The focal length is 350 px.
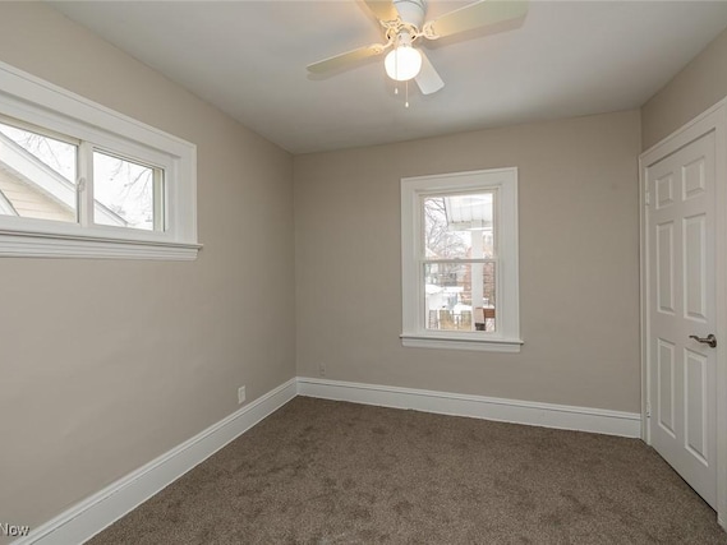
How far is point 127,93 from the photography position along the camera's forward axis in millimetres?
2015

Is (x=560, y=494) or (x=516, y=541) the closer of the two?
(x=516, y=541)

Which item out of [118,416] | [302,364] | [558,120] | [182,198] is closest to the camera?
[118,416]

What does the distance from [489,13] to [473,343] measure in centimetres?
248

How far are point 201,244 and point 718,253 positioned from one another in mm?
3074

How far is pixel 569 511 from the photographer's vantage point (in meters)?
1.92

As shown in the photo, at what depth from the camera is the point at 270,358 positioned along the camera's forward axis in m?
3.32

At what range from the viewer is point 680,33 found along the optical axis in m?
1.82

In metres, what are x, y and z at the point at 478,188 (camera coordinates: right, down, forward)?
(1.02, -0.75, 3.13)

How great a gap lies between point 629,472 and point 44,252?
3.50 m

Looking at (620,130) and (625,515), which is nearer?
(625,515)

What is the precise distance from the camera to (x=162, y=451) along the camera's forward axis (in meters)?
2.22

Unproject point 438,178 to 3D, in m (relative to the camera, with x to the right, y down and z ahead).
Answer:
(0.69, -0.86, 3.21)

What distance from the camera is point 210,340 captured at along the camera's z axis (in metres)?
2.61

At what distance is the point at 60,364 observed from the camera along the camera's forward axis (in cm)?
170

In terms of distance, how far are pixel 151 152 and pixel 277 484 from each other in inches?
86.5

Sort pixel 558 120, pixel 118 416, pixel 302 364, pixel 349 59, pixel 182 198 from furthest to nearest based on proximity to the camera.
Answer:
pixel 302 364 > pixel 558 120 > pixel 182 198 > pixel 118 416 > pixel 349 59

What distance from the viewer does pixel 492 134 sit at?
3.06m

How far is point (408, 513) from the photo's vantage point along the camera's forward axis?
193 cm

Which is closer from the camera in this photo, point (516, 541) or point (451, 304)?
point (516, 541)

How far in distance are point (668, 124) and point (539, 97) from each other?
2.68 feet

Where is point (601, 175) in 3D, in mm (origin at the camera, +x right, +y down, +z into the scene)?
(1872, -764, 2768)

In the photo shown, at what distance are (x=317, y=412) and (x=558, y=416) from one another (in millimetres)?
2064
